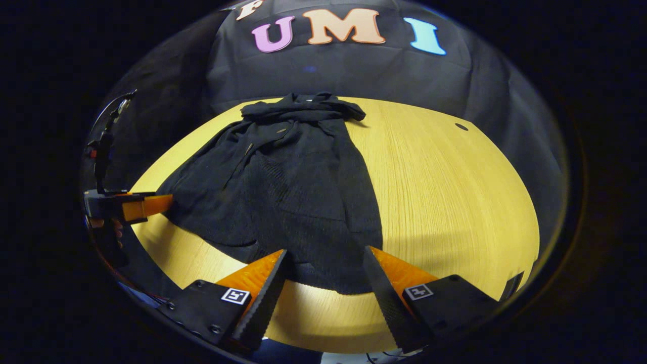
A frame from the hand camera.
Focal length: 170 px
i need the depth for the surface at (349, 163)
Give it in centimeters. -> around 22.4 centimeters
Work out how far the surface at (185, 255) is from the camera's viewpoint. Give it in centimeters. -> around 13.9 centimeters
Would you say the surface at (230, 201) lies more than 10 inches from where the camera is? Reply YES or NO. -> NO
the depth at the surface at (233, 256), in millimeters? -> around 143 millimeters
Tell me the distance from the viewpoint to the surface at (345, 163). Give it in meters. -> around 0.225 meters
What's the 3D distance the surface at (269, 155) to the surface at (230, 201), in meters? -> around 0.106 meters
